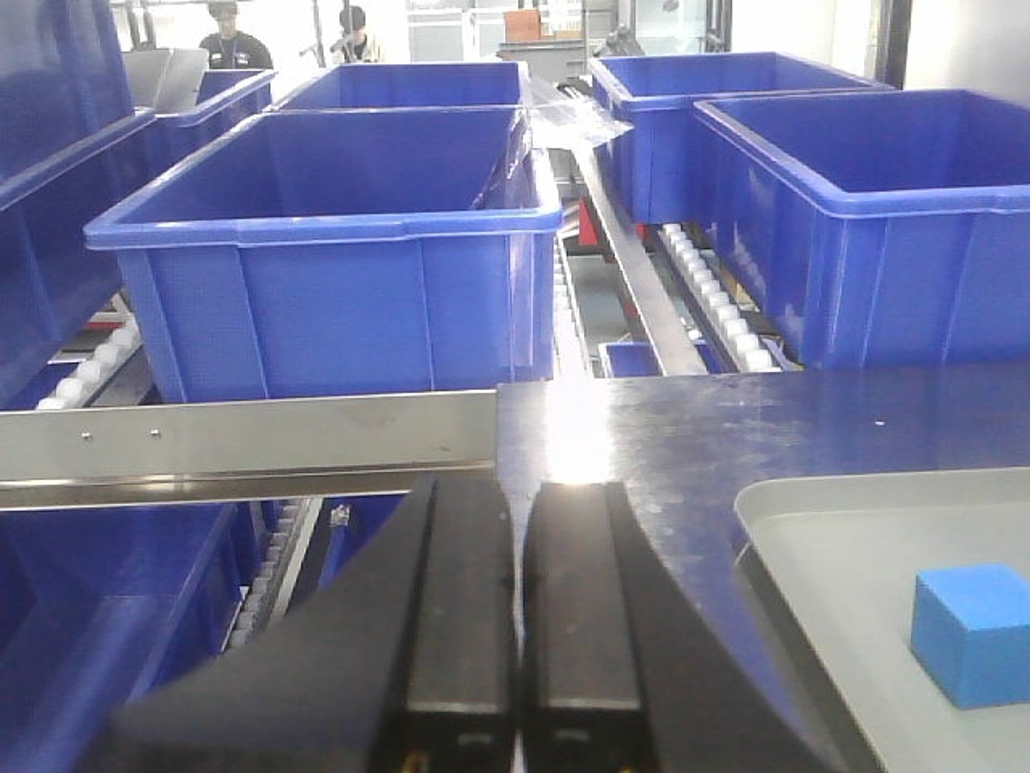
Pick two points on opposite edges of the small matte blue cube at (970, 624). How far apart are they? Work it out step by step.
Actual size ≈ 5.1 cm
Edge pixels: (970, 566), (970, 707)
Size in the image = 707 - 566 = 141 px
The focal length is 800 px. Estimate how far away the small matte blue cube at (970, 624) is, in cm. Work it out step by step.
Depth = focal length × actual size / size in the image = 800 × 5.1 / 141 = 28.9 cm
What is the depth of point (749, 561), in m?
0.386
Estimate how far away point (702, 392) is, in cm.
59.5
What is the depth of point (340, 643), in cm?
7.7
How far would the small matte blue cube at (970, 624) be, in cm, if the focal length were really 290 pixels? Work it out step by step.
Depth = focal length × actual size / size in the image = 290 × 5.1 / 141 = 10.5 cm
